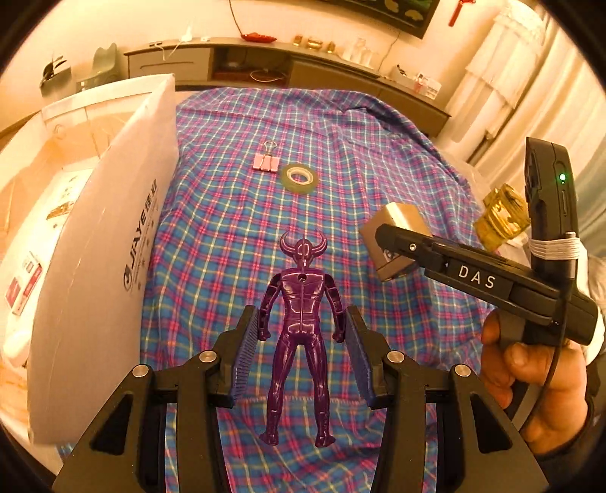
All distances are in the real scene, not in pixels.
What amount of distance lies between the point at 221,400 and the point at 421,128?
6.002ft

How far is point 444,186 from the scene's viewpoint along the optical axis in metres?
0.350

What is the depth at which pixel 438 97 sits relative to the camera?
1422 mm

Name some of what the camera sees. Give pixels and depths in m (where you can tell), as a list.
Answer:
- white translucent container [94, 243]
- pink binder clip [267, 161]: 0.294 m
- low cabinet [265, 64]: 1.267 m
- yellowish bottle [502, 216]

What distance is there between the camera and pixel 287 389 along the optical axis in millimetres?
155

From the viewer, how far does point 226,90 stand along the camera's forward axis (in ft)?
1.304

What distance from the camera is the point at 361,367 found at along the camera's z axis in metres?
0.079

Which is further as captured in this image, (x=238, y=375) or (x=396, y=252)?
(x=396, y=252)

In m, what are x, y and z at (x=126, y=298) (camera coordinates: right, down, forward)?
(-0.116, 0.033, 0.119)

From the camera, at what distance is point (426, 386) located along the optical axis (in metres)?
0.063

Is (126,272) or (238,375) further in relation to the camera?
(126,272)

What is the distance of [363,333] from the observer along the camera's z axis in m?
0.092

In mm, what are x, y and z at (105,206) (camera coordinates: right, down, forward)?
(-105, -22, 91)

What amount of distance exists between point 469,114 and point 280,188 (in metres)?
1.775

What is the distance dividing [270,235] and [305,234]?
0.036 meters

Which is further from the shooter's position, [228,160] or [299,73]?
[299,73]

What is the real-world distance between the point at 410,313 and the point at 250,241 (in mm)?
177

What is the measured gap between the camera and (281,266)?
218 millimetres
